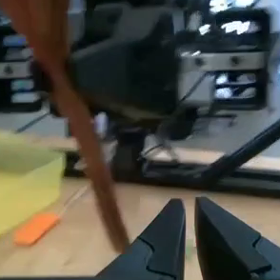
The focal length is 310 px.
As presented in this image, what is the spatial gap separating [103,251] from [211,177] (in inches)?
8.91

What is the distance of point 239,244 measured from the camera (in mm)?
68

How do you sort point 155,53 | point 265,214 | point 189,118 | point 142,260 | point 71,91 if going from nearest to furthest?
point 142,260
point 71,91
point 155,53
point 189,118
point 265,214

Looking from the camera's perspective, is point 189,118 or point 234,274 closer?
point 234,274

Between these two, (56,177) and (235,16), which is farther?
(56,177)

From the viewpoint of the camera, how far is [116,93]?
143 mm

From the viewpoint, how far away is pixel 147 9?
0.567 feet

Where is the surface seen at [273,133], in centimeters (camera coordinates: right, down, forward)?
(20.3, -0.9, 45.6)

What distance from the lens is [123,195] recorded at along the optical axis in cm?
47.9

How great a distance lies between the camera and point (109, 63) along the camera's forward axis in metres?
0.138

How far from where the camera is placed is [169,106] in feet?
0.584

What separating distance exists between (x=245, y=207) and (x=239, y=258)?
0.429m

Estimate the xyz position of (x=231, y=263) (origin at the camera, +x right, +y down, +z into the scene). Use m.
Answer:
(0.020, 0.027, 0.066)

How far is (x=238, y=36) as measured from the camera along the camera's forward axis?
0.611ft

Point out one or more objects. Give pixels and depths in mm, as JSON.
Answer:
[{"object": "spoon", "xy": [74, 113], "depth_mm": 128}]

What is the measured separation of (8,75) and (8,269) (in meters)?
0.220

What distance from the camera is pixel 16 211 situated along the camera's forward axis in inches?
16.79

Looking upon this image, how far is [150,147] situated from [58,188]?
6.94 inches
